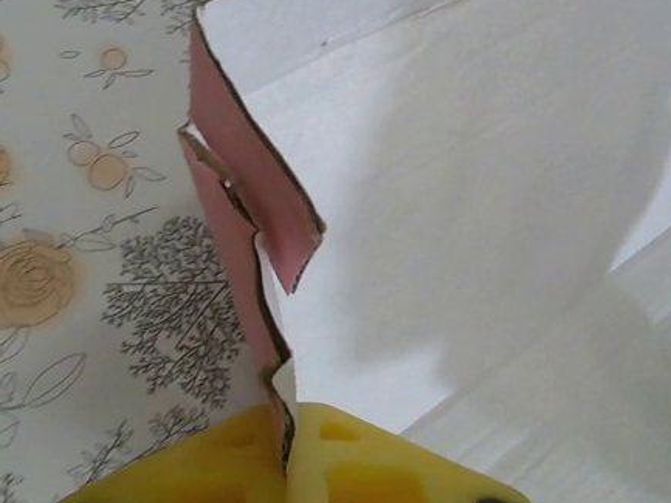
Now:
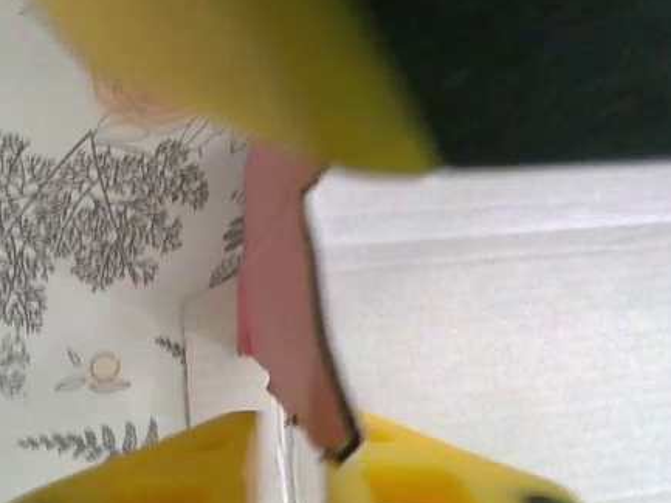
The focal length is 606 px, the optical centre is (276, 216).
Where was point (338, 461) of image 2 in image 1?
on the gripper
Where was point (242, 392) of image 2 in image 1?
hidden
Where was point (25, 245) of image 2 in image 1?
[216, 326]
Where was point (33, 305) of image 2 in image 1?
[218, 382]
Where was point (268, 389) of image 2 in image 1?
hidden
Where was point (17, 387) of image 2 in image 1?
hidden
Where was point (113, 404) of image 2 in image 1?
hidden
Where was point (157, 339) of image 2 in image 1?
hidden
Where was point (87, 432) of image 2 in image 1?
out of view
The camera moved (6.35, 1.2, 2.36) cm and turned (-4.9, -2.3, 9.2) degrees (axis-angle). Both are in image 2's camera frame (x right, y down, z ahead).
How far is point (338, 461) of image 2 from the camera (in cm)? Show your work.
In image 1: it moves with the camera, so can't triangulate
Depth ~ 7.5 cm
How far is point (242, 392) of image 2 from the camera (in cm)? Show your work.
In image 1: hidden, so can't triangulate
Depth ~ 16.4 cm
